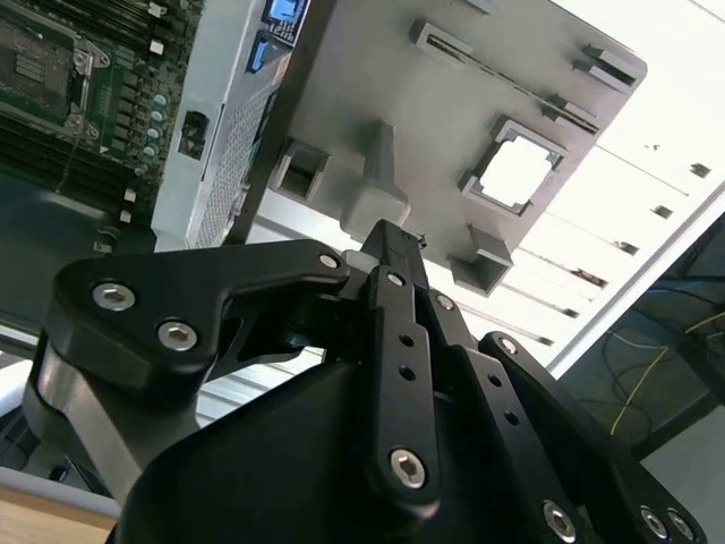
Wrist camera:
What distance separates the spot at column 707, row 283 from the spot at column 58, row 91? [cm] No need to be exact.
162cm.

how far away is the spot at column 455, row 323 from the camera in this shot
[cm] No need to be exact.
12cm.

what is distance between the spot at column 384, row 115 and the spot at column 455, row 323
[cm] No need to be exact.
25cm.

How far into the scene is the spot at column 62, row 18, counting from the camera? [cm] No need to be exact.
30cm.

Give me the range from the camera to the spot at column 64, row 445. [cm] No need to be exact.
8cm.

So how far away from us is the spot at column 58, row 91 in this picture? [cm] No need to be exact.
32cm.

